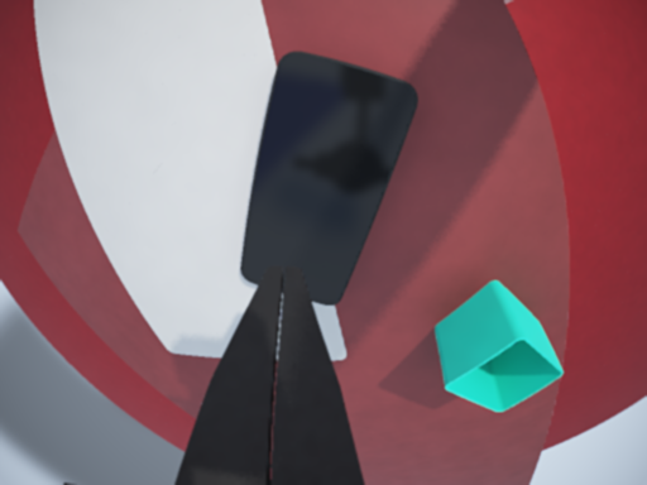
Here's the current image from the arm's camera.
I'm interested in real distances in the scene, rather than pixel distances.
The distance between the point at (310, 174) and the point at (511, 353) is 24.0 cm.
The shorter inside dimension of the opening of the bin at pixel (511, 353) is 6.4 cm.
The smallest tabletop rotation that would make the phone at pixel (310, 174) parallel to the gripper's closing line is 78 degrees.
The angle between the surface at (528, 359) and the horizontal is 90 degrees.
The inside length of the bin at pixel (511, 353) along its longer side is 8.6 cm.
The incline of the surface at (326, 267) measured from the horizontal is 0 degrees.
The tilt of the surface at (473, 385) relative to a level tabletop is 90 degrees.
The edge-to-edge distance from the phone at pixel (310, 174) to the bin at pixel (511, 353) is 8.4 cm.
